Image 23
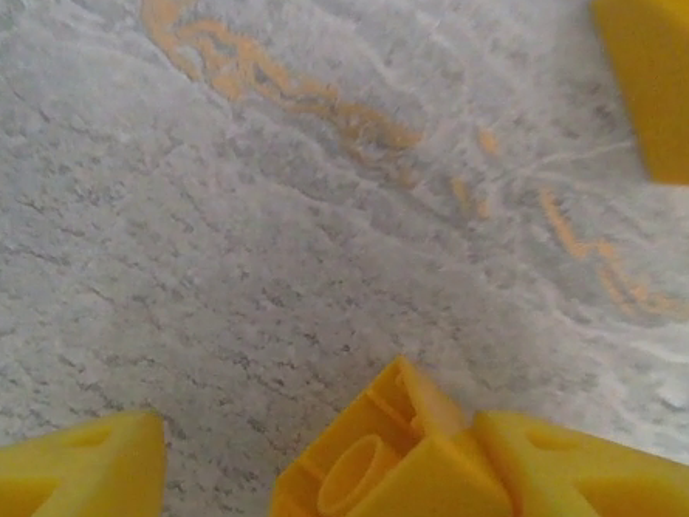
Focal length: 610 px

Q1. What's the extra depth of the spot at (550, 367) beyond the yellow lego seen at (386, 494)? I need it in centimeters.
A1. About 2.9 centimeters.

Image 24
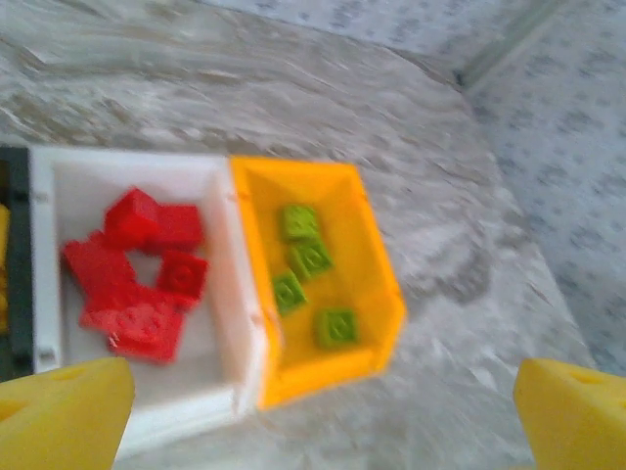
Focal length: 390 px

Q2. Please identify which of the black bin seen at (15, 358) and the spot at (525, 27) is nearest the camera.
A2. The black bin seen at (15, 358).

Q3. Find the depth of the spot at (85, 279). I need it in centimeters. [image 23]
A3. About 9.9 centimeters.

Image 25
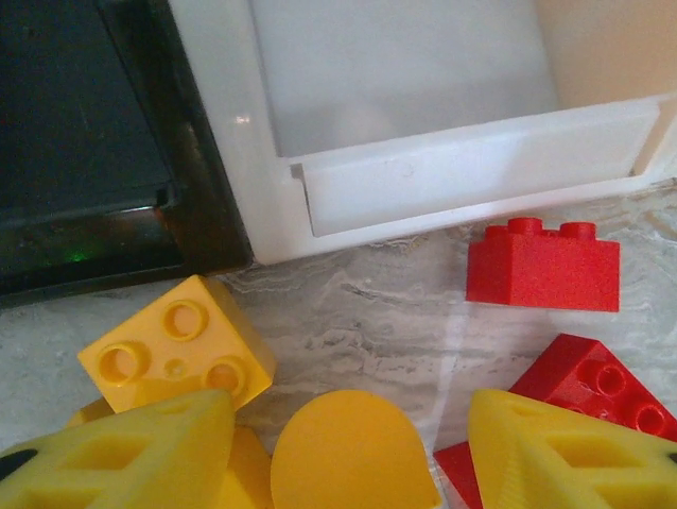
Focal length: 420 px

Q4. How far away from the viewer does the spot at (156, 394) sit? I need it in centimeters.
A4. About 9.5 centimeters.

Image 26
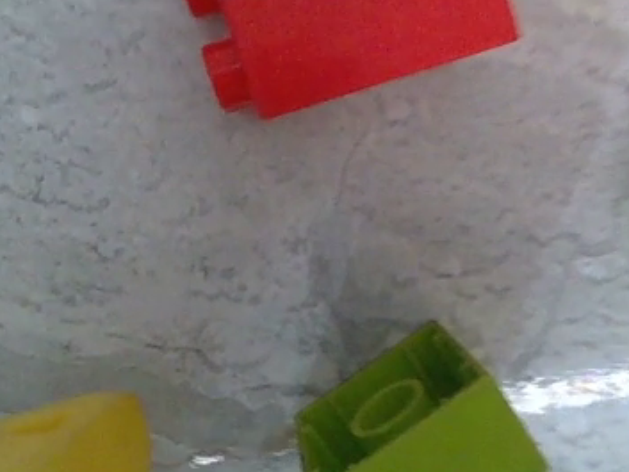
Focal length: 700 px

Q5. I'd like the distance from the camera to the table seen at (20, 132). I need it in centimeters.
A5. About 12.1 centimeters.

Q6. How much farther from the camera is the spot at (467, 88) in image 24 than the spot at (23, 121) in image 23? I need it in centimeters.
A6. 64.9 centimeters.

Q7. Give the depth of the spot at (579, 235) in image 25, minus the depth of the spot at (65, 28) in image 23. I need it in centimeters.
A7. 2.0 centimeters.

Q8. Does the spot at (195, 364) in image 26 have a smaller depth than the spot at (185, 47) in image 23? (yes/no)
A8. No.

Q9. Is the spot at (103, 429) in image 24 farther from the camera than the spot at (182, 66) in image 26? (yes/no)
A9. No.

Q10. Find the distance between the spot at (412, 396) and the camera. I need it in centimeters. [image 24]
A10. About 37.1 centimeters.

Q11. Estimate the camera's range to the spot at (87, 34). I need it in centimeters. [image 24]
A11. About 36.5 centimeters.

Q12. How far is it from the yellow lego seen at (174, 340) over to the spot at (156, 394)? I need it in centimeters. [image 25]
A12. About 1.3 centimeters.

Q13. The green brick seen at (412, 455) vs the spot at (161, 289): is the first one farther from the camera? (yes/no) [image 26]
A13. No.

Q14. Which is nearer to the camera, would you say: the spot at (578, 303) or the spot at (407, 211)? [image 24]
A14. The spot at (407, 211).

